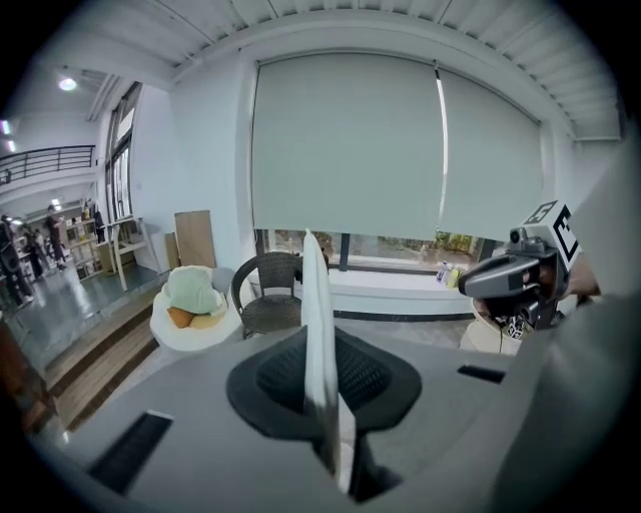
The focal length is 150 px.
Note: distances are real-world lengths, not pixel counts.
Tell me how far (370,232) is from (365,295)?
1.227 ft

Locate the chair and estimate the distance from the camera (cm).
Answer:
[268,302], 70.8 cm

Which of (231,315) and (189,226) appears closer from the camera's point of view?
(231,315)

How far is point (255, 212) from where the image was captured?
38.81 inches

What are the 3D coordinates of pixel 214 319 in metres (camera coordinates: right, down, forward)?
(-0.544, 0.329, 0.660)

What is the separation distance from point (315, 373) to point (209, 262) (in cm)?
123.9

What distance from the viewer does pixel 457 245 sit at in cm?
91.5

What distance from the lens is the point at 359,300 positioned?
89.0 centimetres

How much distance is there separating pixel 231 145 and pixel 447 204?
140.1 centimetres

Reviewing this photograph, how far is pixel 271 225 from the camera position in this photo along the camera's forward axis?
0.98m

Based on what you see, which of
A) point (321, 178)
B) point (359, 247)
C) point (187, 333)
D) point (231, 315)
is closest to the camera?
point (187, 333)

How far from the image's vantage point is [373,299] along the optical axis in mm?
870

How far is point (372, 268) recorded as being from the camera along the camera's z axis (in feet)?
3.28

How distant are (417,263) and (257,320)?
111.5cm

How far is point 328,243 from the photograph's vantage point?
1078mm

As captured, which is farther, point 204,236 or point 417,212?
point 204,236

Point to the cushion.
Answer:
[317, 302]

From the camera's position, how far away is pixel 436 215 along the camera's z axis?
757 millimetres

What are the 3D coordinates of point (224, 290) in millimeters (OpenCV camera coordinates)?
(-614, 221, 875)
